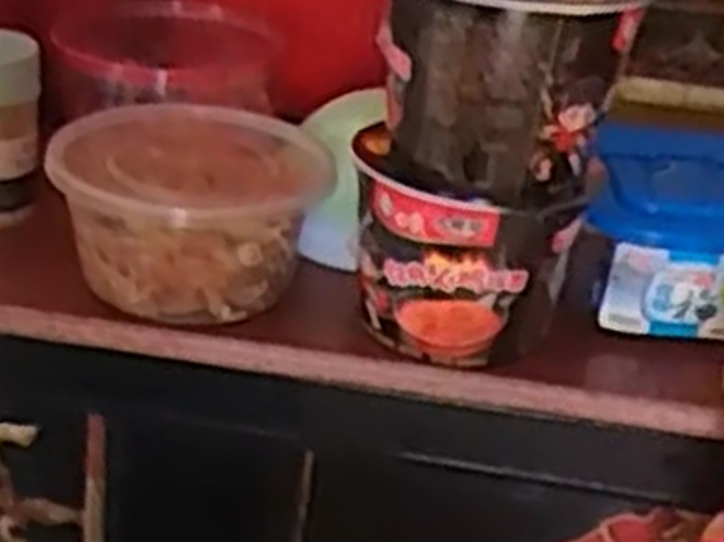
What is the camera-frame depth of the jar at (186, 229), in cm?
59.0
